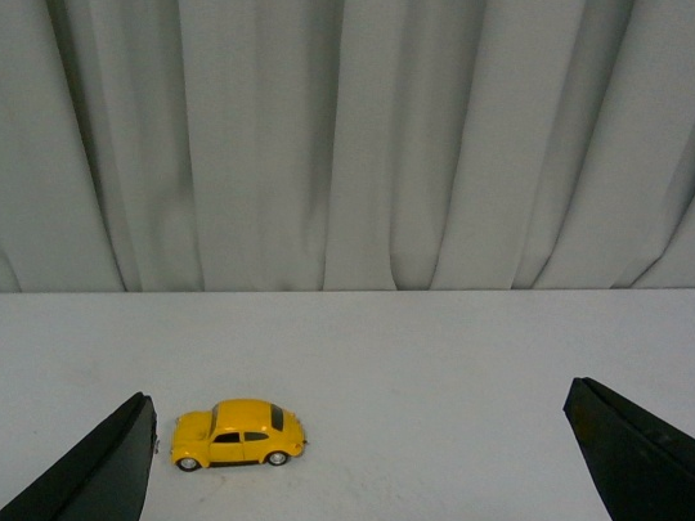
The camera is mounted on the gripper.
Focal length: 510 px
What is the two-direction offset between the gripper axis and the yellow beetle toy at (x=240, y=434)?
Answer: Centering the claw on the yellow beetle toy at (x=240, y=434) means moving it 5.0cm to the left and 21.1cm down.
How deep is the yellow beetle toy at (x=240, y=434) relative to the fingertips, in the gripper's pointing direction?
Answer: In the pointing direction, the distance still to close between the jaws and the yellow beetle toy at (x=240, y=434) is 18.9cm.
